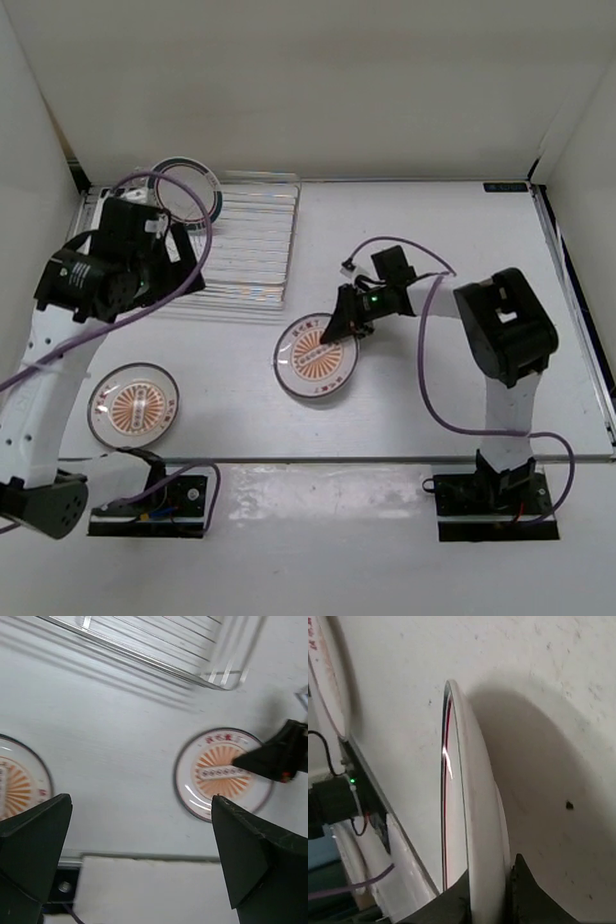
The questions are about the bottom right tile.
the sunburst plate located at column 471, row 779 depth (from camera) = 4.4 inches
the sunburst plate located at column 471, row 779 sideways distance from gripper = left 0.3 inches
